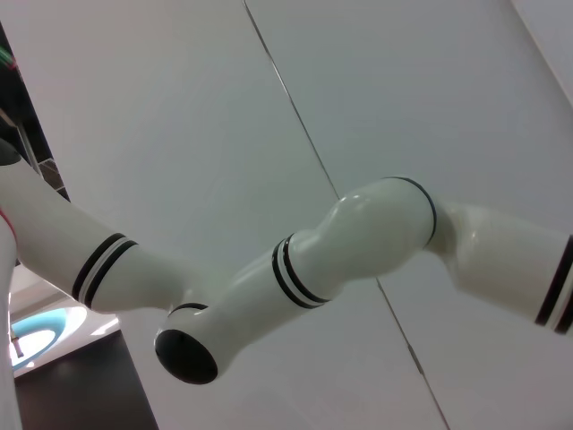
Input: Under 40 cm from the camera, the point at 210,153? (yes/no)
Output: No.
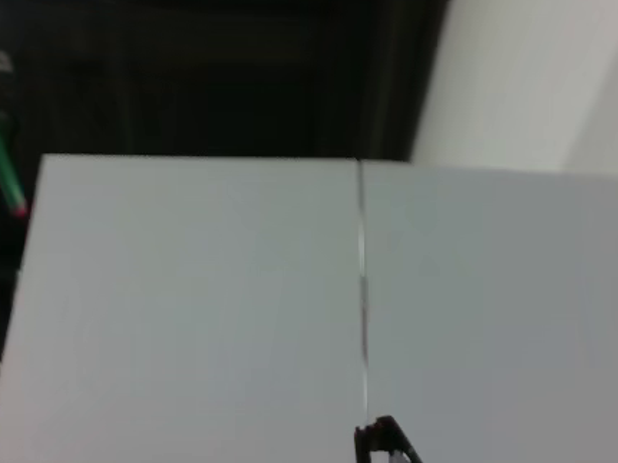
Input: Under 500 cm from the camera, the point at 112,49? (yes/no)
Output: Yes.
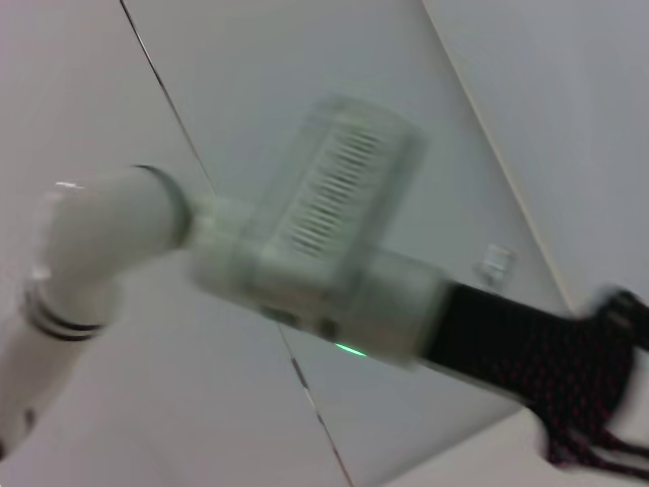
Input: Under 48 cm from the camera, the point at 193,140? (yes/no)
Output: No.
